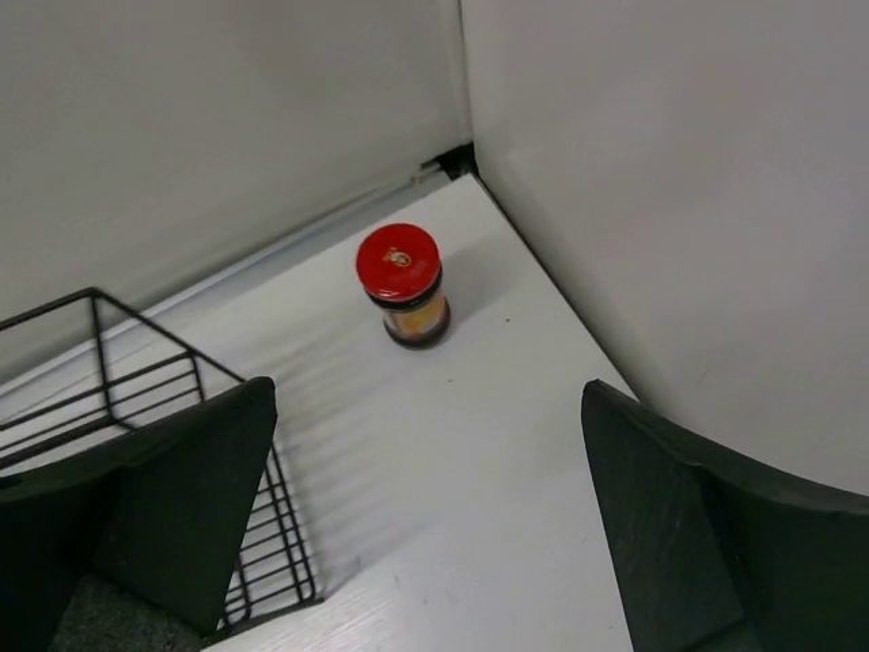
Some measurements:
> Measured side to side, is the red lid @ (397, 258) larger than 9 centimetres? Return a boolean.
False
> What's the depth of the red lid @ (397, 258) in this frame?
Depth: 41 centimetres.
